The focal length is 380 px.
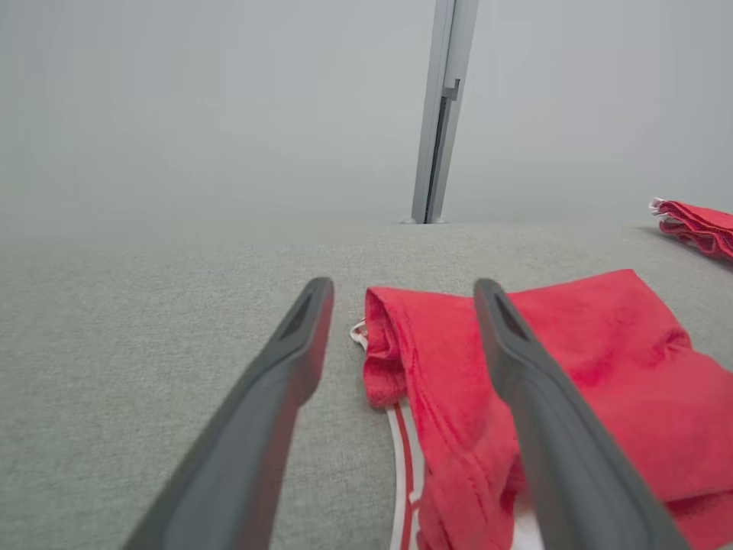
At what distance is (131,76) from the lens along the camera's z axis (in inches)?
22.69

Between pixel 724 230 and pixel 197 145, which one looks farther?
pixel 197 145

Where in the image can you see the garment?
(615, 383)

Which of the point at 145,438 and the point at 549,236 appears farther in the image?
the point at 549,236

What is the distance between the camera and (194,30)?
55.4cm

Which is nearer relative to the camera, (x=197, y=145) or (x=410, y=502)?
(x=410, y=502)

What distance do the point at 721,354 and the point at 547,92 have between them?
1.896 ft

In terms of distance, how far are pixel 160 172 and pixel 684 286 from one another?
2.476ft

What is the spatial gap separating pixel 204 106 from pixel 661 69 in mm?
850

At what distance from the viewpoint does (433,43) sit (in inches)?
23.45

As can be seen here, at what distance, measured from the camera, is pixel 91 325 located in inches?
10.78

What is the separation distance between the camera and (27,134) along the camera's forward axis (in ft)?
1.98

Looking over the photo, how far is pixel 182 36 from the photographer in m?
0.56

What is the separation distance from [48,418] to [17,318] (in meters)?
0.12

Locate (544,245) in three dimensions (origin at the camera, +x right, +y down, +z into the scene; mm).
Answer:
(201, -33, 399)

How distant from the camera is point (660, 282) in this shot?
1.095 ft

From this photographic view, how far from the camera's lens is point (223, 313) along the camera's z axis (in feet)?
0.94

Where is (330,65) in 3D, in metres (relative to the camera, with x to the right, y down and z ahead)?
(-0.057, -0.336, 0.596)
